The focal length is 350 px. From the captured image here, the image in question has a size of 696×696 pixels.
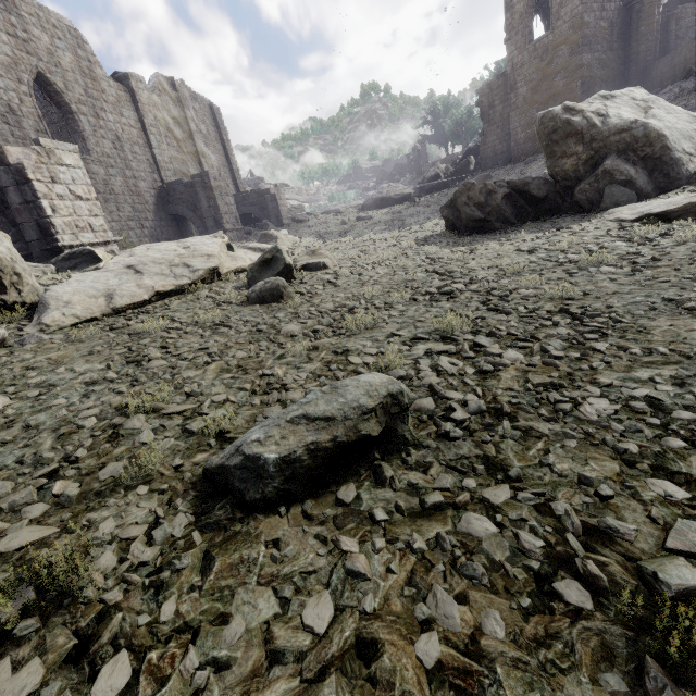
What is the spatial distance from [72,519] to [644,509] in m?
2.91

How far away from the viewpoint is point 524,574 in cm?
138

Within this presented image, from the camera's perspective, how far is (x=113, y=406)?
3.18 m

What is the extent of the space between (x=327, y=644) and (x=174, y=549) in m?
0.89

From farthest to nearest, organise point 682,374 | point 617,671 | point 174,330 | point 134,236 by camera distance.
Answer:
point 134,236, point 174,330, point 682,374, point 617,671

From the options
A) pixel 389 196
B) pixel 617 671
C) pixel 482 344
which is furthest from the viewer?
pixel 389 196

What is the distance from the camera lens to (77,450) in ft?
8.32

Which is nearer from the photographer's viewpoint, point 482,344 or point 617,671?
point 617,671

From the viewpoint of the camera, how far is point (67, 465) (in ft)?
7.95

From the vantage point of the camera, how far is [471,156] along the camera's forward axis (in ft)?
113

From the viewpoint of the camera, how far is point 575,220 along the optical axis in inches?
402

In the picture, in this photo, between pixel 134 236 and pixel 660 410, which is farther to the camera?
pixel 134 236

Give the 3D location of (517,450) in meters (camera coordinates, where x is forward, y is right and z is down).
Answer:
(2.03, 0.99, 0.60)

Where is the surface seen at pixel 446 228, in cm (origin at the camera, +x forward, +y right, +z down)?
(1355, 383, -464)

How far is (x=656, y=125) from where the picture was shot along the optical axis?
1011 cm

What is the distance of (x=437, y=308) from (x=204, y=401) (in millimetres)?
3405

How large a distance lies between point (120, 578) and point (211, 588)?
463 millimetres

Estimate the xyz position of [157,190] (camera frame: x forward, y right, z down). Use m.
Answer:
(19.36, -10.62, -8.74)

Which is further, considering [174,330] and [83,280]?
[83,280]

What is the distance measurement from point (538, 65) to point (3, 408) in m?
33.2

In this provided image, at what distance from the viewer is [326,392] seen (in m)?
2.09

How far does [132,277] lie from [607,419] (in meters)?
8.52

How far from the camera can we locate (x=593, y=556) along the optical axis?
4.61 ft
